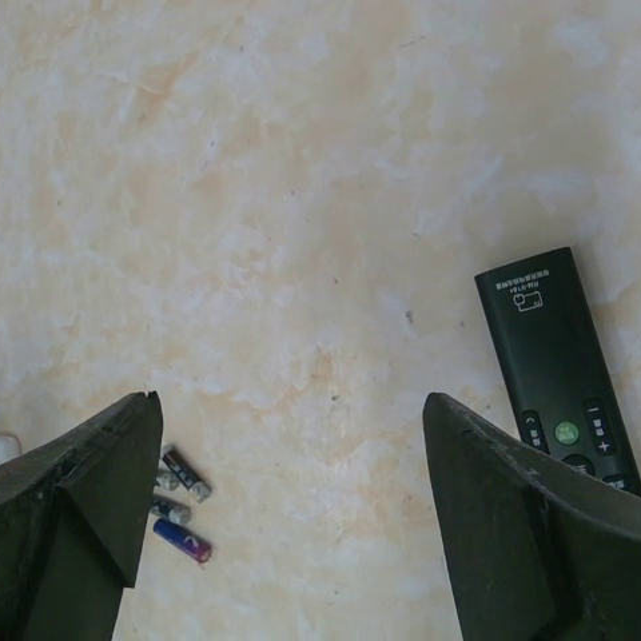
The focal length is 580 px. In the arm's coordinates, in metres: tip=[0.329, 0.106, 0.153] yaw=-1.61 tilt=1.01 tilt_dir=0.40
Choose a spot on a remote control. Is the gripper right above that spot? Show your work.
Remote control: at (533, 299)
Spot straight below the gripper: (463, 371)
Offset right in the image ≈ 0.034 m
Offset up in the image ≈ 0.031 m
Image right, in the arm's axes = (cos(yaw), sin(yaw)) = (cos(-1.61), sin(-1.61)) = (-0.039, -0.999)
Image up, in the arm's axes = (-sin(yaw), cos(yaw)) = (0.999, -0.039)
Move = offset right · image right + offset up · image up = 0.034 · (-0.039, -0.999) + 0.031 · (0.999, -0.039) = (0.030, -0.035) m
Goal = tip + move = (0.329, 0.106) + (0.030, -0.035) = (0.359, 0.071) m
Length of the move = √(0.030² + (-0.035)²) = 0.046 m
Lined up (within 0.02 m)? 0.046 ≥ 0.02, so no
